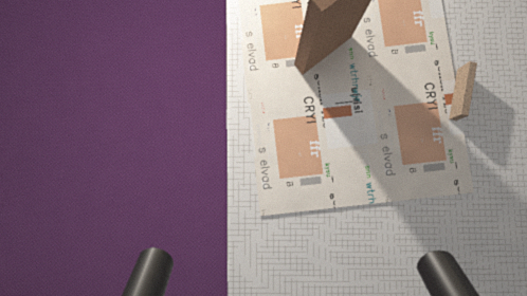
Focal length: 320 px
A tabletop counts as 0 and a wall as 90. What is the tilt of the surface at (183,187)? about 0°
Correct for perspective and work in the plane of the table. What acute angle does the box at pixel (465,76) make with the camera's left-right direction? about 78°
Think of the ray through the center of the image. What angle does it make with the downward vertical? about 9°
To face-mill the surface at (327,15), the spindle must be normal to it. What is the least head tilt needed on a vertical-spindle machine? about 89°
